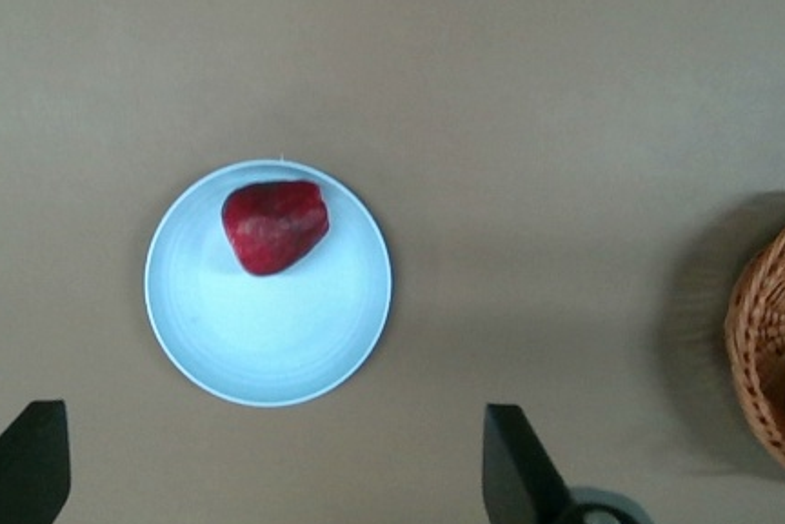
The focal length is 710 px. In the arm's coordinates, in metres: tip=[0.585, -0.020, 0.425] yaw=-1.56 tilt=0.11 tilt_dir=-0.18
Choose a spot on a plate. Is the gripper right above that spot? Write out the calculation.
Plate: pixel (268, 342)
Going straight down, the gripper lands at: (298, 264)
Error right in the image ≈ -0.026 m
Error up in the image ≈ -0.064 m
Image right, in the arm's axes = (cos(yaw), sin(yaw)) = (cos(-1.56), sin(-1.56)) = (0.011, -1.000)
Image up, in the arm's axes = (-sin(yaw), cos(yaw)) = (1.000, 0.011)
Move = error right × image right + error up × image up = -0.026 × (0.011, -1.000) + (-0.064) × (1.000, 0.011) = (-0.064, 0.025) m
Goal = tip + move = (0.585, -0.020) + (-0.064, 0.025) = (0.521, 0.005) m
Length of the move = √((-0.064)² + 0.025²) = 0.069 m
Lined up (within 0.02 m)? 0.069 ≥ 0.02, so no
